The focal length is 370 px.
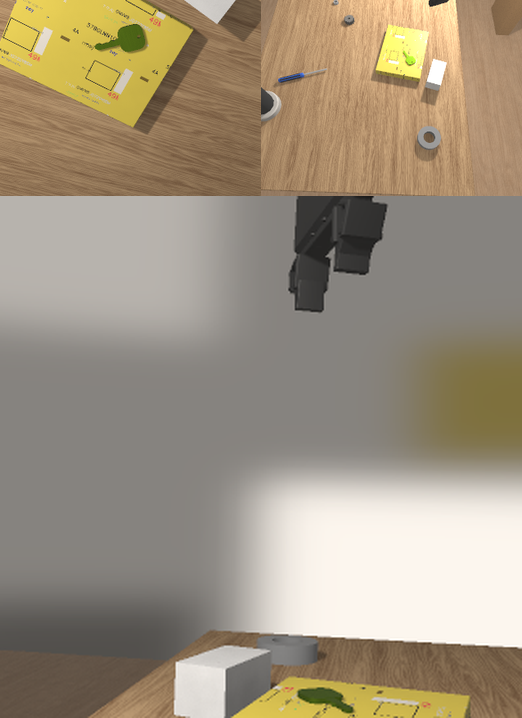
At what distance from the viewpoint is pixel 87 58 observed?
1.370ft

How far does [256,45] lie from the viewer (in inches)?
16.98

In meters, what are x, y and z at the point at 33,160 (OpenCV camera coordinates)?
(-0.133, 0.086, 0.503)

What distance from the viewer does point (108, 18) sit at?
15.69 inches

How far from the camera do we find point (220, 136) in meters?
0.483

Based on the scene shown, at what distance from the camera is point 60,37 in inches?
16.08

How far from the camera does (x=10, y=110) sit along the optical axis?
472 millimetres

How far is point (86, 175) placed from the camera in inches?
20.17

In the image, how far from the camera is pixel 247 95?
458mm

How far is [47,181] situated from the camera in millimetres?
517
